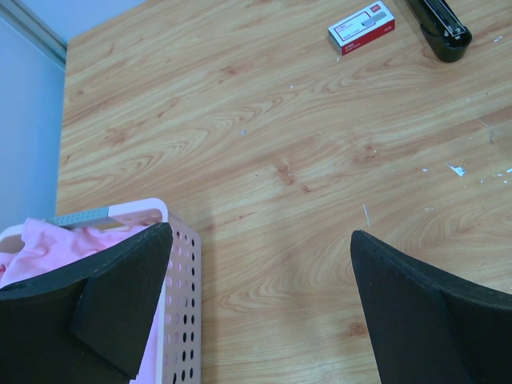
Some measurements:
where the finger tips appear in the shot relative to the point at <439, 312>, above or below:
above
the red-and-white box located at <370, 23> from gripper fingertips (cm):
33.5
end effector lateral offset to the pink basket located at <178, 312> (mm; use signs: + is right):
-70
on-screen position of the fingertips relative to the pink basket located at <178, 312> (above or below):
above
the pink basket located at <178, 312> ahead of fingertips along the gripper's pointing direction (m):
0.011
